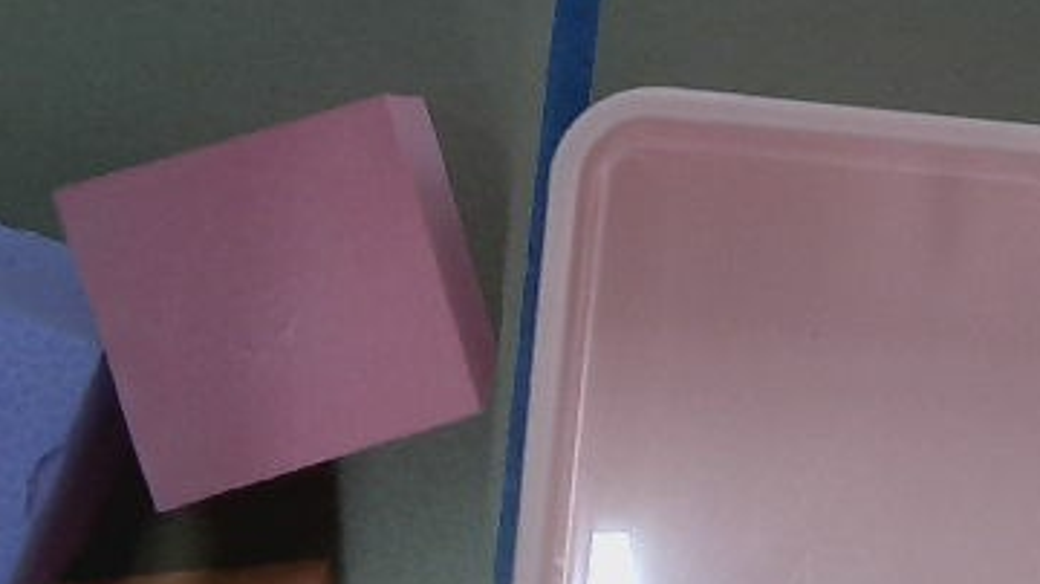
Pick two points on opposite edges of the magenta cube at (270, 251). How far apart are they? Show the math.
Physical span ~ 5.9 cm
Endpoints: (237, 139), (332, 457)
Apparent span = sqrt((332 - 237)**2 + (457 - 139)**2) = 332 px
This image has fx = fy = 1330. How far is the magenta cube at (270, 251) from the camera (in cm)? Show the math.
Depth = focal length * physical span / apparent span = 1330 * 5.9 / 332 = 23.6 cm
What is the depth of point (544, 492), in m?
0.20
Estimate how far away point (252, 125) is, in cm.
28.9
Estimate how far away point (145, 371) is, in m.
0.23
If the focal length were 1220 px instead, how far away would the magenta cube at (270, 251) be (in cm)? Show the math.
Depth = focal length * physical span / apparent span = 1220 * 5.9 / 332 = 21.7 cm
